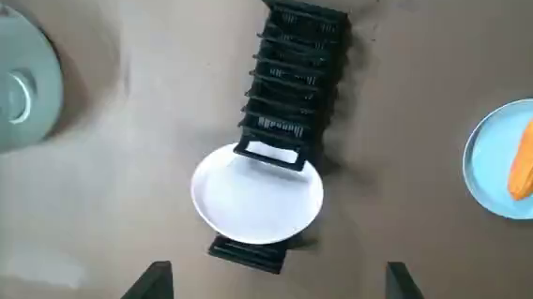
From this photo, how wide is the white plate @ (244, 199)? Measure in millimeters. 179 millimetres
